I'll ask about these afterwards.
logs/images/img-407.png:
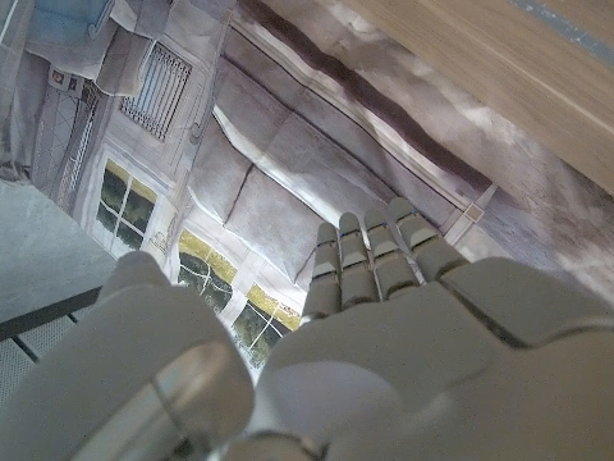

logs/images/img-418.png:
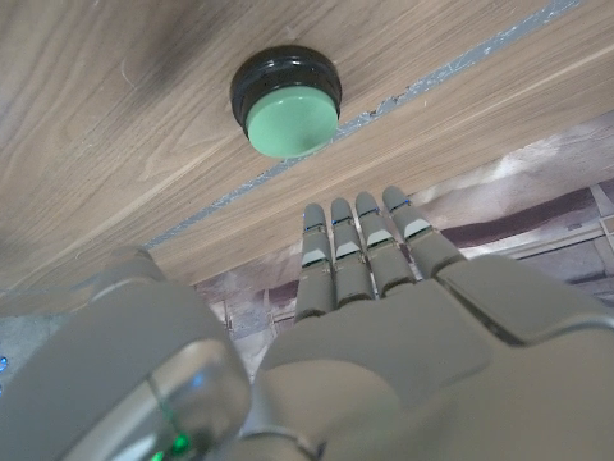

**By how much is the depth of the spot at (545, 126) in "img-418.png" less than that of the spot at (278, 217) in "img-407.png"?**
21.3 cm.

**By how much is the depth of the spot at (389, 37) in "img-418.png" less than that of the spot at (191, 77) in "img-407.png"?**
49.4 cm.

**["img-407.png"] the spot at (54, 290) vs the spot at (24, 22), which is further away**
The spot at (54, 290).

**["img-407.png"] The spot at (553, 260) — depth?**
45.2 cm.

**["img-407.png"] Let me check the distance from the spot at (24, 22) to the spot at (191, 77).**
41.1 cm.

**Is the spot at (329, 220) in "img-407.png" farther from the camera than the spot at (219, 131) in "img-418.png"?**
Yes.

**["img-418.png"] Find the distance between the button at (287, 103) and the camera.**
19.3 cm.

